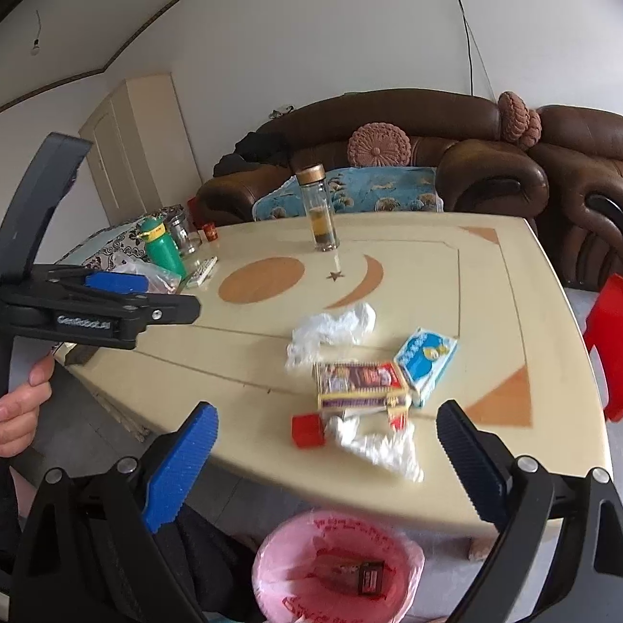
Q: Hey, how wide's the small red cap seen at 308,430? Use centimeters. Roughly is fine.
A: 4 centimeters
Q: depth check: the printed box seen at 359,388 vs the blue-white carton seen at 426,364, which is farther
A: the blue-white carton
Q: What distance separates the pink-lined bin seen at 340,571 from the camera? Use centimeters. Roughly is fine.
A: 48 centimeters
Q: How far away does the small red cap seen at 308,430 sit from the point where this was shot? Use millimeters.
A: 295 millimeters
